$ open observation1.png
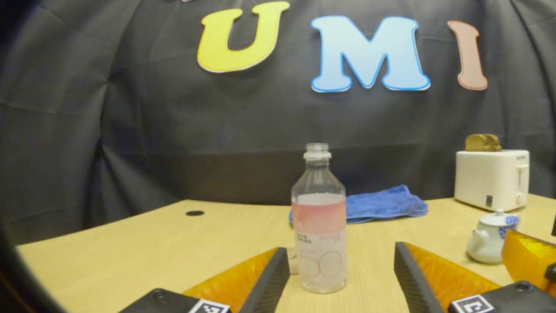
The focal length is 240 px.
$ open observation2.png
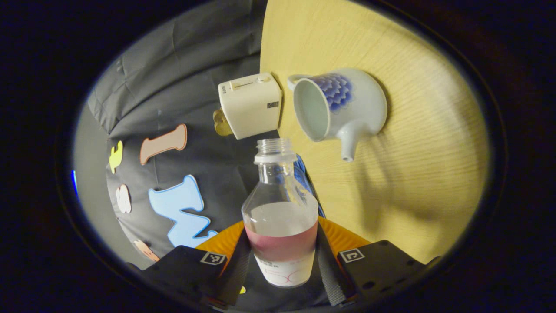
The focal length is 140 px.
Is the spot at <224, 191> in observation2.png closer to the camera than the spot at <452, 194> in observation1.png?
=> Yes
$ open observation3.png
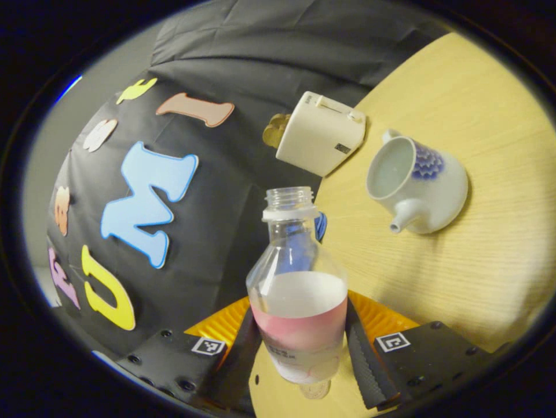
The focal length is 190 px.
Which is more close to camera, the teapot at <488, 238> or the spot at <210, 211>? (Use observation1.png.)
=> teapot at <488, 238>
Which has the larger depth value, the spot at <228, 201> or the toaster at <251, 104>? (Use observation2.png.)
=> spot at <228, 201>
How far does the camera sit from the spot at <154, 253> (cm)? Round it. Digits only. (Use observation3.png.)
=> 47
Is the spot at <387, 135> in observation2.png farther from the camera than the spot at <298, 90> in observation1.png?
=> No
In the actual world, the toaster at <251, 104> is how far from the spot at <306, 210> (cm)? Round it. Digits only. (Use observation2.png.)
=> 33
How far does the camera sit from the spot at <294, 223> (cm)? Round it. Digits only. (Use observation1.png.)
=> 27
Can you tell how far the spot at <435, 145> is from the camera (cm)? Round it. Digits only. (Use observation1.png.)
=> 63
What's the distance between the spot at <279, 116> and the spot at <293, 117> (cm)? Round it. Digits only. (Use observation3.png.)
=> 10
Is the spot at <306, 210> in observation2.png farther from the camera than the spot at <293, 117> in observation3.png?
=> No
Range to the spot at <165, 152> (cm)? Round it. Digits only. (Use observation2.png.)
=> 50
